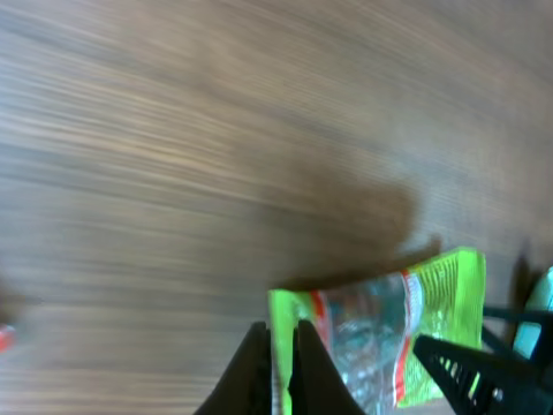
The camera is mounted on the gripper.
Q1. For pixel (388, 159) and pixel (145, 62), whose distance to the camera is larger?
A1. pixel (388, 159)

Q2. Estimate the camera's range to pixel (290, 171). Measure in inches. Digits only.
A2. 9.7

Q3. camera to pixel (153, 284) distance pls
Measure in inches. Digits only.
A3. 9.0

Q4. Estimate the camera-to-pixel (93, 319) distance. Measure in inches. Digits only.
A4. 8.7

